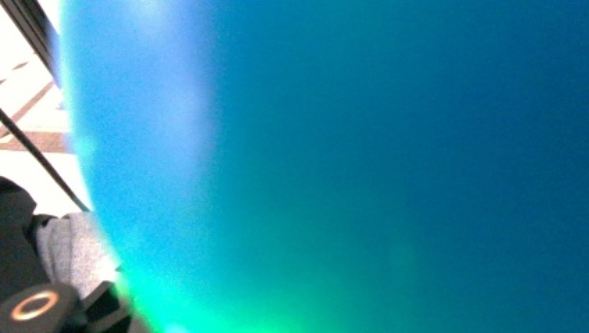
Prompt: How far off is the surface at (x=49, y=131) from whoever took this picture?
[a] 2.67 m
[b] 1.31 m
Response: b

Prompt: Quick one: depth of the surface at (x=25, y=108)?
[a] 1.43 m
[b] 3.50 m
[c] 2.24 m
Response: a

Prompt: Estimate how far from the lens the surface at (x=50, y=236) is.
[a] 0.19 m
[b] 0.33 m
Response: b

